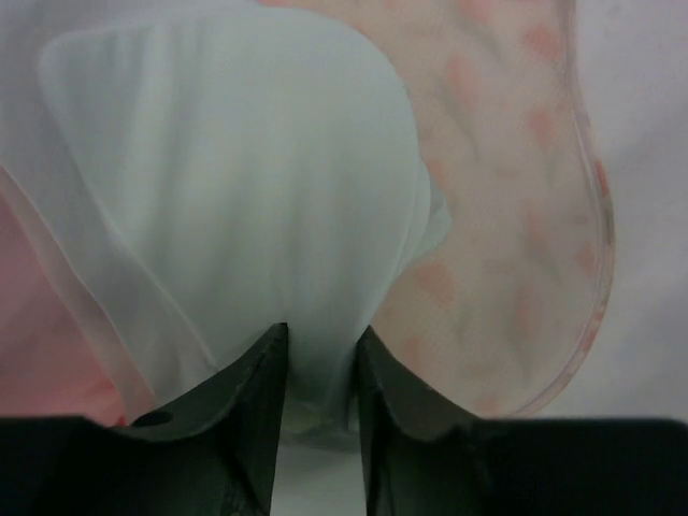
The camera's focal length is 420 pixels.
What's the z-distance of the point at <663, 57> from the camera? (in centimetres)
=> 24.4 centimetres.
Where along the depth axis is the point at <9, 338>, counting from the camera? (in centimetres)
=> 13.9 centimetres.
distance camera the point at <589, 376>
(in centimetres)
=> 26.1 centimetres.
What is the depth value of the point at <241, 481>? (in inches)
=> 2.8 inches.
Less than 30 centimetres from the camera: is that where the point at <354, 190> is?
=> Yes.
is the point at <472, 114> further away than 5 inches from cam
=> Yes.
